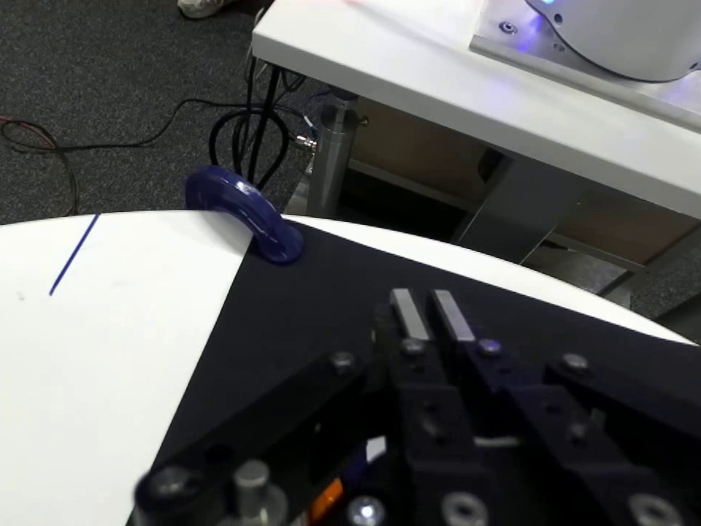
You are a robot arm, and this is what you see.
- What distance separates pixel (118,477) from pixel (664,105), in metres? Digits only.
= 0.492
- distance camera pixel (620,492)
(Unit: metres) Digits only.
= 0.075
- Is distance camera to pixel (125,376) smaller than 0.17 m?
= no
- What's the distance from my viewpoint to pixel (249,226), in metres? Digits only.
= 0.338
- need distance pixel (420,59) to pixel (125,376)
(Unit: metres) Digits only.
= 0.336
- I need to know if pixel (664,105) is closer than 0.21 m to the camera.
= no
